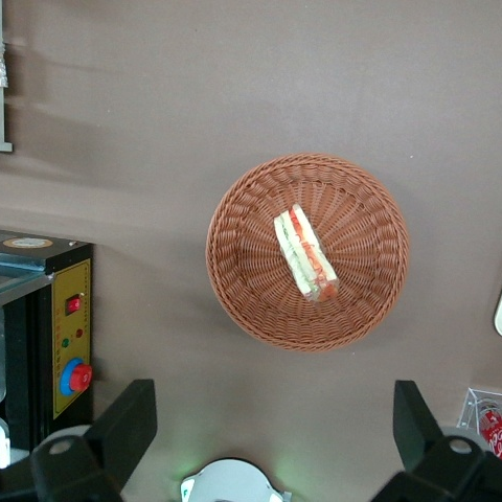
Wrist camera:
<question>What would you say the width of the reddish-brown wicker basket is? Round it.</question>
<answer>around 11in</answer>
<question>I'd like the distance from the camera to the reddish-brown wicker basket. Round it.</question>
<answer>around 24in</answer>
